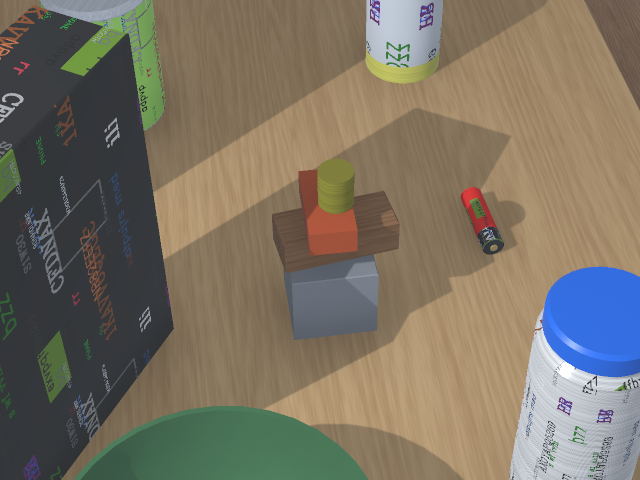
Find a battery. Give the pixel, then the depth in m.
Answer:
(482, 221), 0.784 m

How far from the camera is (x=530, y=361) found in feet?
1.906

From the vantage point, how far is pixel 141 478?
625 millimetres

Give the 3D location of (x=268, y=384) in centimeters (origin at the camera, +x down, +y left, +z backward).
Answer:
(8.5, 3.0, -71.1)

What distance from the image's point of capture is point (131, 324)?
2.249 feet

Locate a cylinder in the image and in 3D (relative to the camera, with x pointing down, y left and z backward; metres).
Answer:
[335,186], at (-0.029, -0.009, -0.666)

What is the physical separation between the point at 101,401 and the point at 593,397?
280 millimetres

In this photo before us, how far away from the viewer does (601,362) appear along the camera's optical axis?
53.5 cm

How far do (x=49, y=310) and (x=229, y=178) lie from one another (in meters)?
0.261

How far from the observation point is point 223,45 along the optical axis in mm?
943

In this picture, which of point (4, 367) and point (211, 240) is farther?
point (211, 240)

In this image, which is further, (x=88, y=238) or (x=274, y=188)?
(x=274, y=188)

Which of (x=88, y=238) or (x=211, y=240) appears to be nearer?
(x=88, y=238)

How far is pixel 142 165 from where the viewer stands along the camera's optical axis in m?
0.638

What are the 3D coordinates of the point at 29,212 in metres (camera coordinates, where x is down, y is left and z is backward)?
(-0.013, 0.133, -0.553)

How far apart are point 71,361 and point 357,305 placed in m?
0.176

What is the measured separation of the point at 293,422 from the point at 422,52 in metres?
0.369

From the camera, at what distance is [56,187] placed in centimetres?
56.8

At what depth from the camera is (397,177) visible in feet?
2.738
